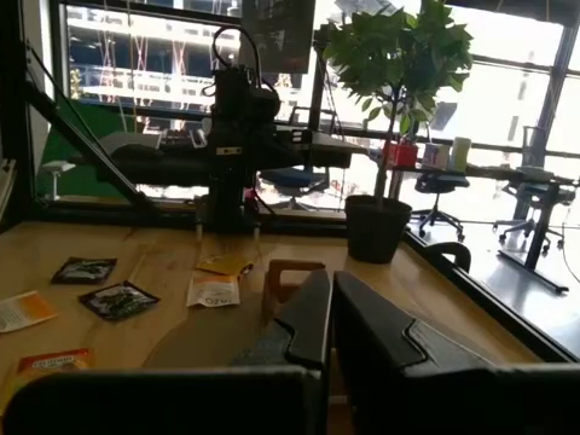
[request] Can you see whether point column 483, row 262 or point column 446, row 249 is farther from the camera?
[reply] point column 483, row 262
[request] Please tell me whether point column 453, row 128 or point column 24, row 198 is farther from the camera.
[reply] point column 453, row 128
[request] Could you tell me how far apart point column 453, row 128 and point column 24, row 198 really are? Measure in metres.
[reply] 3.28
